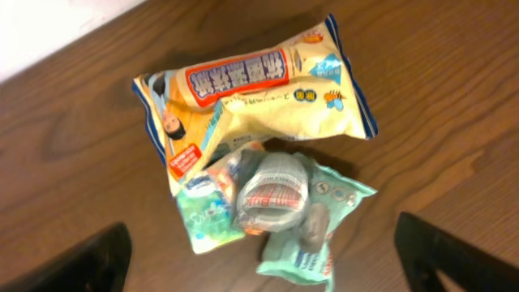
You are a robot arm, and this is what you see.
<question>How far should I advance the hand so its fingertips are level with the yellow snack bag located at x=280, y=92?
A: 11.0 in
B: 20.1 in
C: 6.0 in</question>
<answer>C</answer>
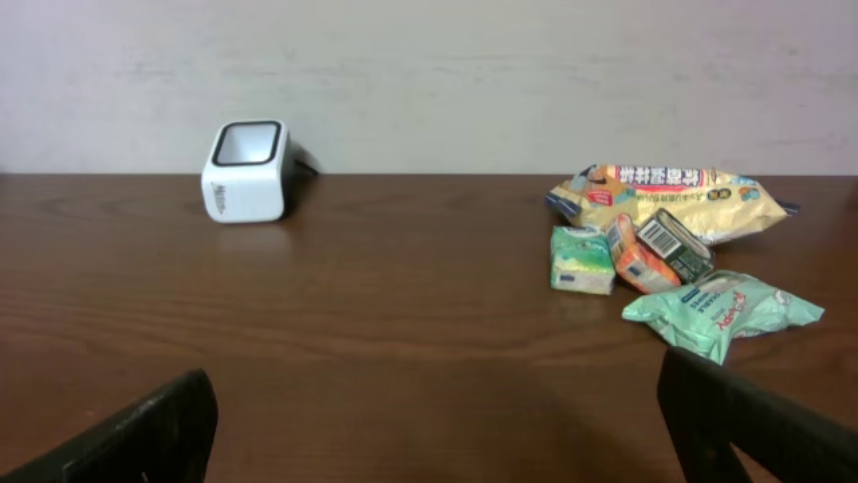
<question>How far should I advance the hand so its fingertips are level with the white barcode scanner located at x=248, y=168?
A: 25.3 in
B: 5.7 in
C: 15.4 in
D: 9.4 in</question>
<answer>C</answer>
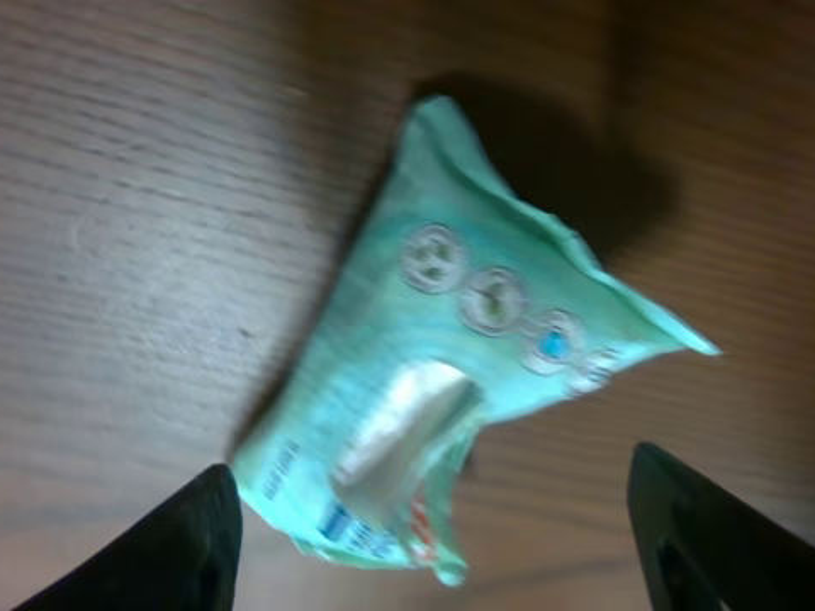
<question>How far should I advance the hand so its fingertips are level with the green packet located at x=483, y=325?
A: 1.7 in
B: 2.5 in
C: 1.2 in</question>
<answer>C</answer>
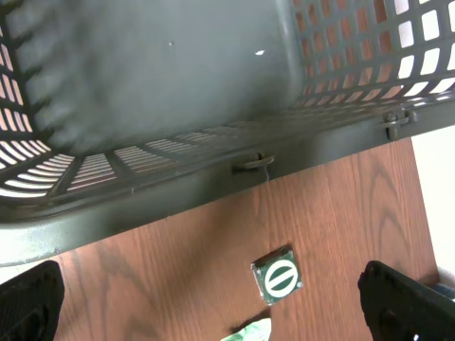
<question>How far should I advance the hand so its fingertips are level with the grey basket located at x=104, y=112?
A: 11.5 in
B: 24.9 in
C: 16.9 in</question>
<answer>A</answer>
